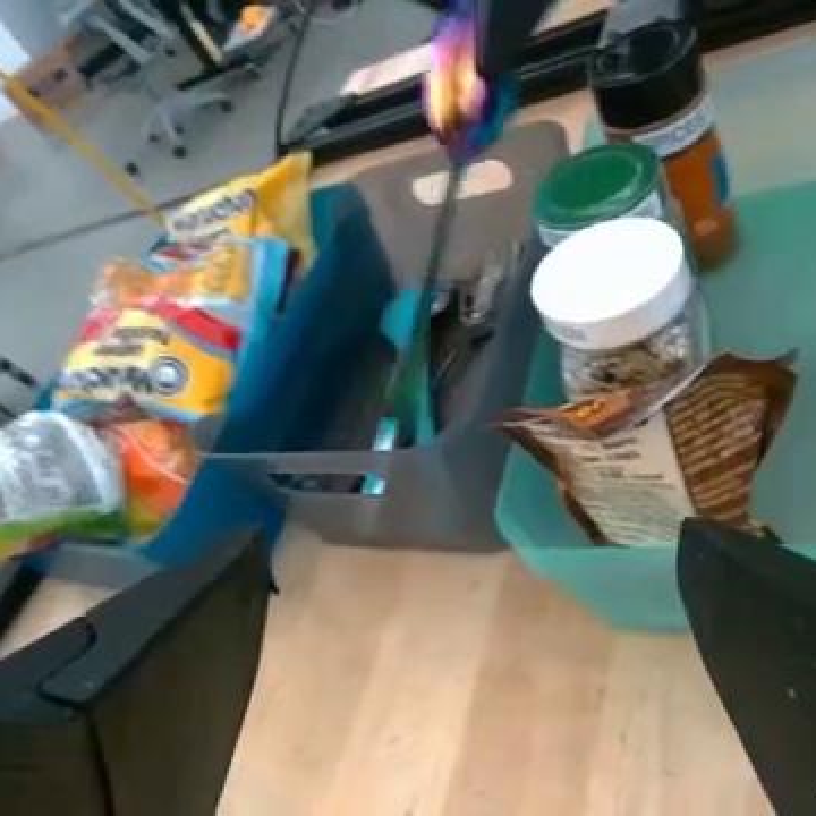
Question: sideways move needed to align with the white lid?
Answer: Right: 2 inches.

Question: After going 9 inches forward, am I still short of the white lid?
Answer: No.

